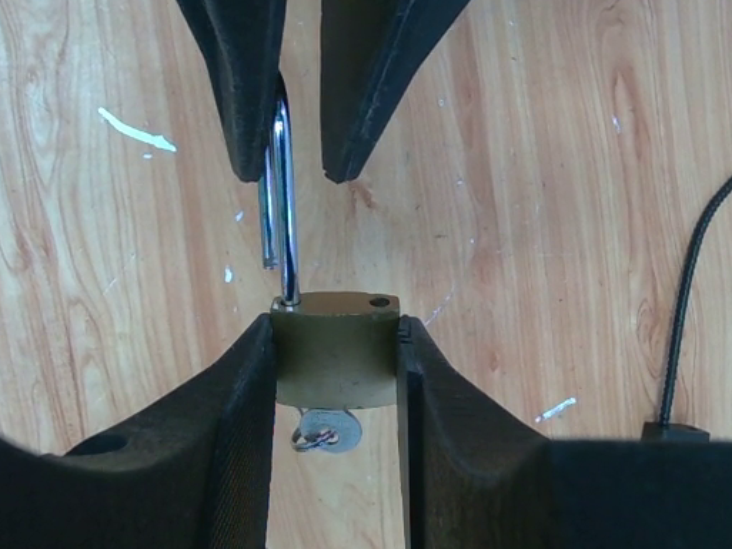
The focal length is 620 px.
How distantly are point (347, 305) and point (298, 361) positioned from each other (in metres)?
0.017

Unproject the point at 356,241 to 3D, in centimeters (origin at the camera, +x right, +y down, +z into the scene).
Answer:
(-0.5, -1.6, 28.8)

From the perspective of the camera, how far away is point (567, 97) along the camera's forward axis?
12.44 inches

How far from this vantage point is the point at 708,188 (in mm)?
349

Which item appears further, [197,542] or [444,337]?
[444,337]

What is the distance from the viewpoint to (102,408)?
0.262 meters

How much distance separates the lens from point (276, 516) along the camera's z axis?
0.289 metres

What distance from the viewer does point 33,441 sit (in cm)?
25.5

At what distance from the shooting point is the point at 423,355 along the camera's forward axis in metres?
0.117

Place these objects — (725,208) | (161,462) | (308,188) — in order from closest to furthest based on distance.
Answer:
1. (161,462)
2. (308,188)
3. (725,208)

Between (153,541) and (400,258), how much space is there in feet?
0.782

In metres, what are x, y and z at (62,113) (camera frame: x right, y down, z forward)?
(-0.123, -0.066, 0.246)

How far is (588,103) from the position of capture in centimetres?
32.0

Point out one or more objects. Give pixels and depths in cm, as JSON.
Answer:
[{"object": "key", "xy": [326, 429], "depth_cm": 15.7}]

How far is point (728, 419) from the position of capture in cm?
36.9

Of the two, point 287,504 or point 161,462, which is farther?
point 287,504

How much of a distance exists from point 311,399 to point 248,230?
14.2 centimetres

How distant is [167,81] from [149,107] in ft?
0.044
